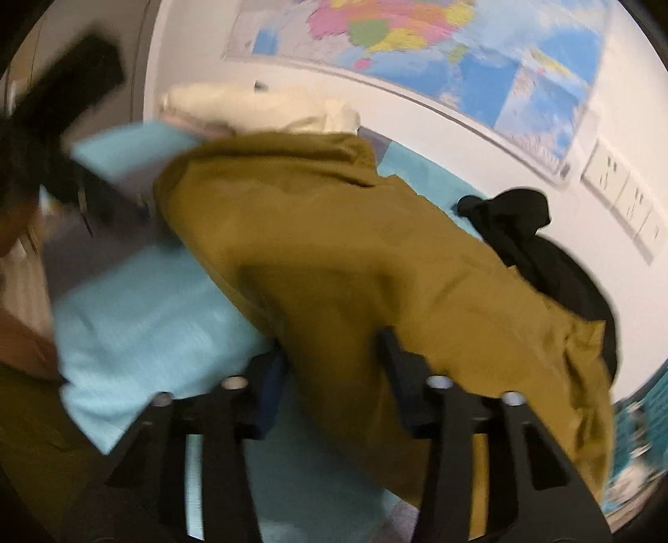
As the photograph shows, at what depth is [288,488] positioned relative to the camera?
0.109 m

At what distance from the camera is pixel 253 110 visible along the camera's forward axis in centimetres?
34.5

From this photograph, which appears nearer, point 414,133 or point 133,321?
point 133,321

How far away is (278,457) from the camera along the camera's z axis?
121mm

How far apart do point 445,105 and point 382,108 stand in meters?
0.130

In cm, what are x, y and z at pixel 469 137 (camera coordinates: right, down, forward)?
(23.9, -24.9, 37.0)

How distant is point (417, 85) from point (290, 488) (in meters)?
0.568

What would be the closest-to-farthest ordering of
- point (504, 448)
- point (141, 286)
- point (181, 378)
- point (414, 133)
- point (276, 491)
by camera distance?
point (504, 448) < point (276, 491) < point (181, 378) < point (141, 286) < point (414, 133)

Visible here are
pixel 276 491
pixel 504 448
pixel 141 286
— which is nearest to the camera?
pixel 504 448

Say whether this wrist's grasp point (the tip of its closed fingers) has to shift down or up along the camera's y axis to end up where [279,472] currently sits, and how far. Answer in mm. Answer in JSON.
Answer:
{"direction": "down", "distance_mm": 76}

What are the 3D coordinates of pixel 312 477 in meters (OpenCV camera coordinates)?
(-0.014, 0.116, 0.116)

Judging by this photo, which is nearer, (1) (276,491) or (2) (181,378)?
(1) (276,491)

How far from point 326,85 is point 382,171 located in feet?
0.799

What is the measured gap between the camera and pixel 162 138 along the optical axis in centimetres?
36.6

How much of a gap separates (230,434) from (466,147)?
50.3cm

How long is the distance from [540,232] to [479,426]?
470 millimetres

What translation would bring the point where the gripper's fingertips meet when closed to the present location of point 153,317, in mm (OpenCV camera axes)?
(-140, -5, 31)

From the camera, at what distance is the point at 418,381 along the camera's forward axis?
0.253 ft

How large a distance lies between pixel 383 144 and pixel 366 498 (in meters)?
0.546

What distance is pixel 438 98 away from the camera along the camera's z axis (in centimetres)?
36.1

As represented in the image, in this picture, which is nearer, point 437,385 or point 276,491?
point 437,385

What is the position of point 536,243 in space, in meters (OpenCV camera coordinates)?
(0.287, -0.047, 0.288)

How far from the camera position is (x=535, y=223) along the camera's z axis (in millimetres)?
274

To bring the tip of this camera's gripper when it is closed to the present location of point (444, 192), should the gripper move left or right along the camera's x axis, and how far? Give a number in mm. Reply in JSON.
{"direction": "right", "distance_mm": 205}

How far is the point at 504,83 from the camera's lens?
274 mm

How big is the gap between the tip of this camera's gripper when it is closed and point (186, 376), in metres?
0.106

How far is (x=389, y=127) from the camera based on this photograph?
0.450 m
